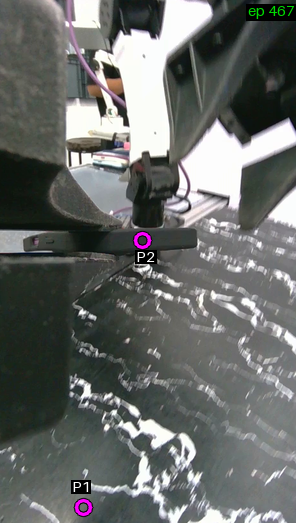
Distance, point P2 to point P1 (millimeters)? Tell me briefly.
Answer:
About 191 millimeters, straight-line.
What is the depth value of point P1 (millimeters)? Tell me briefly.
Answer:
188 millimeters or so.
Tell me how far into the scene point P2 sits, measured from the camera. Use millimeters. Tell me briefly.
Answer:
131 millimeters.
